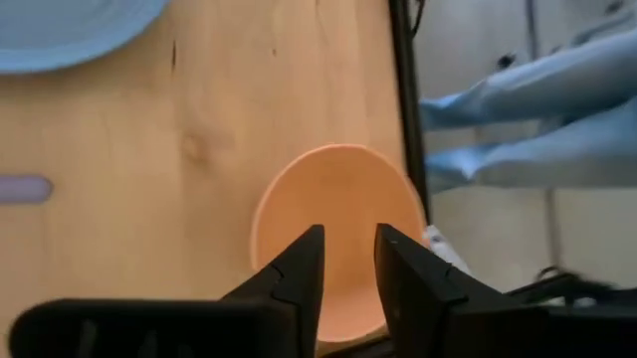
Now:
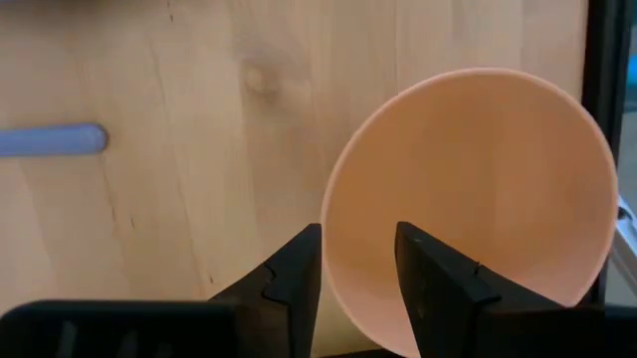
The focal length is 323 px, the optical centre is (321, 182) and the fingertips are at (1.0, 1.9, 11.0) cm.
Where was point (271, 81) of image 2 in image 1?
[204, 150]
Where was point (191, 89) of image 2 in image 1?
[137, 153]
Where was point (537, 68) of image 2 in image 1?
[377, 148]
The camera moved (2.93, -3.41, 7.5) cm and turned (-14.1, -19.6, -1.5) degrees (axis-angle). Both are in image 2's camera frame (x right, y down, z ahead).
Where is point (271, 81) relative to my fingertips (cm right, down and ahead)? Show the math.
In image 1: (204, 150)
Lens distortion: small
With the camera's turn undone = (204, 150) rotated by (14.1, 19.6, 1.5) degrees = (319, 68)
Shift in x = 319 - 271 = 48 px
Pixels from centre = 319 - 321 = -2 px
Depth = (focal length * move right - pixels from centre * move ahead) / shift = (323 * 2.93 - (-2) * 7.5) / 48 = (946.39 - (-15)) / 48 = 961.39 / 48 = 20.0 cm
Right of the camera = (x - centre x) * depth / focal length = (271 - 321) * 20.0 / 323 = -3.1 cm
Down from the camera = (y - centre y) * depth / focal length = (81 - 182) * 20.0 / 323 = -6.3 cm
From the fingertips = (right, down, depth) - fingertips = (-3.1, -6.3, 20.0) - (1.0, 1.9, 11.0) = (-4.1, -8.2, 9.0) cm
Between the fingers? no
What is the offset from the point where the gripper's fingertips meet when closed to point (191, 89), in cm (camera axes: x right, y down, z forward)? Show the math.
In image 1: (137, 153)
Lens distortion: small
With the camera's turn undone = (137, 153) rotated by (14.1, 19.6, 1.5) degrees = (260, 74)
Shift in x = 260 - 191 = 69 px
Pixels from centre = 260 - 321 = -61 px
Depth = (focal length * move right - pixels from centre * move ahead) / shift = (323 * 2.93 - (-61) * 7.5) / 69 = (946.39 - (-457.5)) / 69 = 1403.89 / 69 = 20.3 cm
Right of the camera = (x - centre x) * depth / focal length = (191 - 321) * 20.3 / 323 = -8.2 cm
Down from the camera = (y - centre y) * depth / focal length = (89 - 182) * 20.3 / 323 = -5.8 cm
From the fingertips = (right, down, depth) - fingertips = (-8.2, -5.8, 20.3) - (1.0, 1.9, 11.0) = (-9.2, -7.7, 9.3) cm
Between the fingers? no
